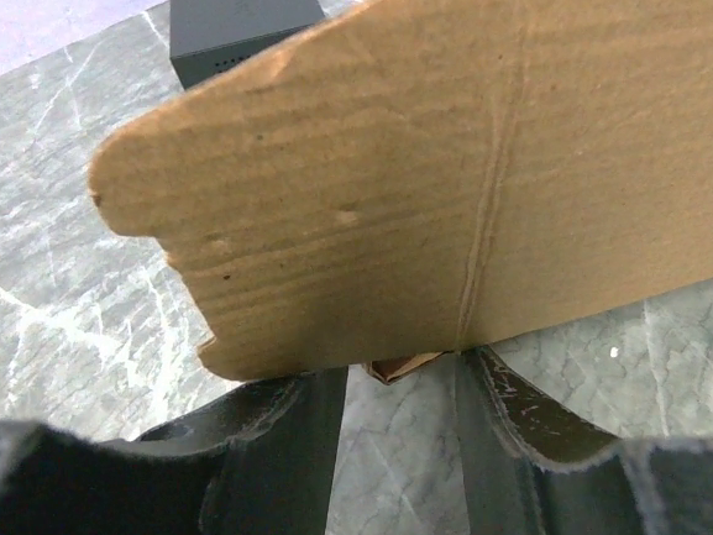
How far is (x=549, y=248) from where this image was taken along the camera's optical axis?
3.65 inches

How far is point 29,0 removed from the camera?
0.415 m

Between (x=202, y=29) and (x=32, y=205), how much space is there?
6.01 inches

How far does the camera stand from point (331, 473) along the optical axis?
0.412 ft

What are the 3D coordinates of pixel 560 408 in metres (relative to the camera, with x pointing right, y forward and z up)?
(0.034, 0.085, -0.023)

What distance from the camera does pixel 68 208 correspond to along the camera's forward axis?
0.979 feet

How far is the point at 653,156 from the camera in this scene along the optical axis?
0.256 feet

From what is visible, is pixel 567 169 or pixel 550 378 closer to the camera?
pixel 567 169

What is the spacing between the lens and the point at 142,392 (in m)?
0.212

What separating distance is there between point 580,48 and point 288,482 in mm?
76

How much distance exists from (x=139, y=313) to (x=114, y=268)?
3.4 cm

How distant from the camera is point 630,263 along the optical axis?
0.353 feet

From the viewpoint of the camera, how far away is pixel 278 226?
0.070 metres

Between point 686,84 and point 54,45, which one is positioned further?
point 54,45

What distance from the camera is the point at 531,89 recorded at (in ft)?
0.202

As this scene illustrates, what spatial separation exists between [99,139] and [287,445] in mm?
308

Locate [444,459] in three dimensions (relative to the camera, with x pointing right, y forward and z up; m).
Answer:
(0.029, 0.171, -0.062)

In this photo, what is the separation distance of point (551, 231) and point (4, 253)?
28.1 cm

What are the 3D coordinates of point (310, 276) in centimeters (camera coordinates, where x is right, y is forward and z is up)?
(-0.6, 8.1, -0.1)

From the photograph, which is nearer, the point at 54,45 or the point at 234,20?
the point at 234,20

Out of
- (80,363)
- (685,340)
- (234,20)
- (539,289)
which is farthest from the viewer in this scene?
(234,20)

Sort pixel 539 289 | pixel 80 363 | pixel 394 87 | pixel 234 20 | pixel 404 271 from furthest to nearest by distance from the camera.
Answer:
1. pixel 234 20
2. pixel 80 363
3. pixel 539 289
4. pixel 404 271
5. pixel 394 87

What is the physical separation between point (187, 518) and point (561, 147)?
6.3 centimetres
